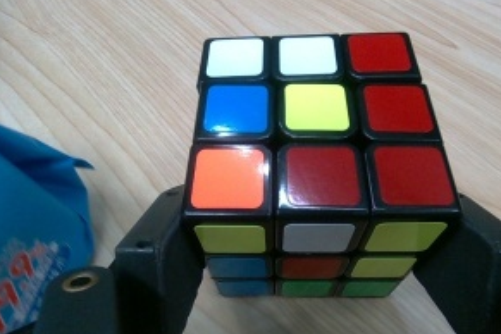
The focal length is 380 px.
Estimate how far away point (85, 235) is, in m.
0.122
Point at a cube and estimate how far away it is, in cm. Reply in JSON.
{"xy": [321, 193], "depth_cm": 7.0}
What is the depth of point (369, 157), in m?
0.074
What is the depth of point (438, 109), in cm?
16.3
